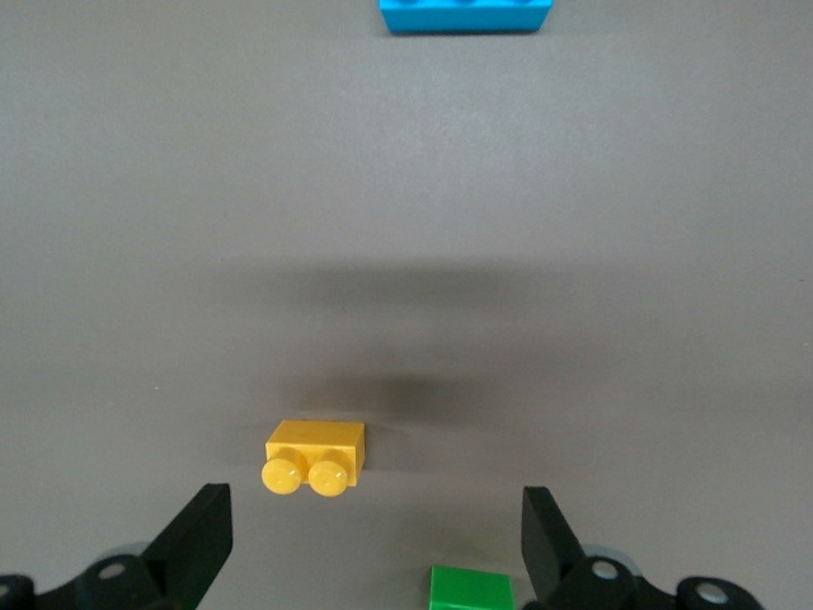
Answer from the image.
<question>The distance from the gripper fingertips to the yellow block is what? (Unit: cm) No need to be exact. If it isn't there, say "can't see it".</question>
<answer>18 cm</answer>
